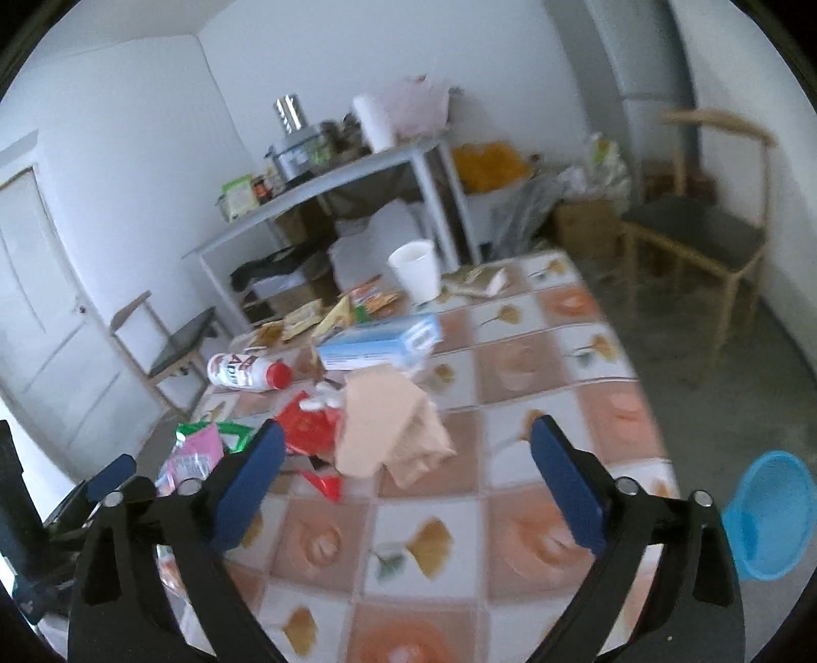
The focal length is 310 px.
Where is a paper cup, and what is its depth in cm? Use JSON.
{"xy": [412, 263], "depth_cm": 47.3}
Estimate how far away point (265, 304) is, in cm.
192.6
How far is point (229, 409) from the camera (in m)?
0.472
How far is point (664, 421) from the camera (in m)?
0.601
